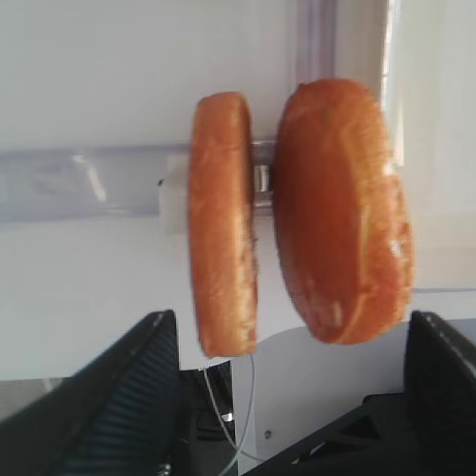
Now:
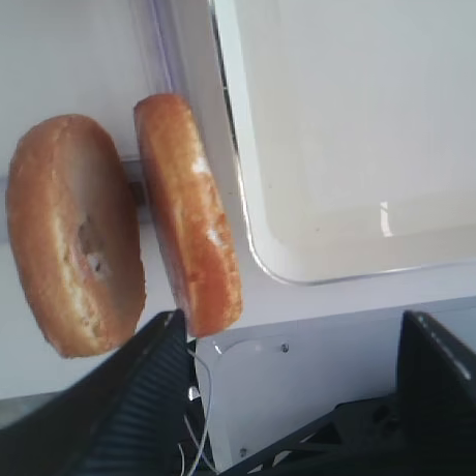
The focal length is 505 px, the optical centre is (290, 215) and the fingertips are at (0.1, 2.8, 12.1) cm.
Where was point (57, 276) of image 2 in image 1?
[231, 276]
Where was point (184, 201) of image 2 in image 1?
[372, 206]
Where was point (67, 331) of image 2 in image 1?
[225, 333]
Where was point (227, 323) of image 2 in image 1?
[375, 336]
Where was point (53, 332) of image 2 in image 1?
[210, 333]
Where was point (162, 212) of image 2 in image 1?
[325, 212]
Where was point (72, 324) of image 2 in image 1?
[232, 327]
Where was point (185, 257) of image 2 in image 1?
[361, 267]
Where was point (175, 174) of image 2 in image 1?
[366, 175]
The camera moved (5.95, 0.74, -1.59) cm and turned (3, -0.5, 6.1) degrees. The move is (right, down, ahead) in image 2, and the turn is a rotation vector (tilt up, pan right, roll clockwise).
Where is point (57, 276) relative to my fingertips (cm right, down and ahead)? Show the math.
Same point in image 1: (231, 276)
Lens distortion: small
With the camera's turn undone = (231, 276) rotated by (-3, 0.5, -6.1) degrees = (243, 309)
Shift in x = 243 − 57 = 186 px
Pixels from centre = 243 − 290 = -47 px
Depth = (focal length × move right − pixels from centre × move ahead) / shift = (505 × 5.95 − (-47) × (-1.59)) / 186 = (3004.75 − 74.73) / 186 = 2930.02 / 186 = 15.8 cm
Right of the camera = (x − centre x) × depth / focal length = (57 − 290) × 15.8 / 505 = -7.3 cm
Down from the camera = (y − centre y) × depth / focal length = (276 − 215) × 15.8 / 505 = 1.9 cm
Offset = (right, down, depth) − fingertips = (-7.3, 1.9, 15.8) − (0.1, 2.8, 12.1) = (-7.4, -0.9, 3.7) cm
If I closed now, would that point be between the fingertips? no
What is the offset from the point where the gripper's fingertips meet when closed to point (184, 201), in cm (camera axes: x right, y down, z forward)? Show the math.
Same point in image 1: (372, 206)
Lens distortion: small
With the camera's turn undone = (372, 206) rotated by (-3, 0.5, -6.1) degrees = (377, 223)
Shift in x = 377 − 184 = 193 px
Pixels from centre = 377 − 290 = 87 px
Depth = (focal length × move right − pixels from centre × move ahead) / shift = (505 × 5.95 − 87 × (-1.59)) / 193 = (3004.75 − (-138.33)) / 193 = 3143.08 / 193 = 16.3 cm
Right of the camera = (x − centre x) × depth / focal length = (184 − 290) × 16.3 / 505 = -3.4 cm
Down from the camera = (y − centre y) × depth / focal length = (201 − 215) × 16.3 / 505 = -0.5 cm
Offset = (right, down, depth) − fingertips = (-3.4, -0.5, 16.3) − (0.1, 2.8, 12.1) = (-3.5, -3.3, 4.2) cm
If I closed now, would that point be between the fingertips? no
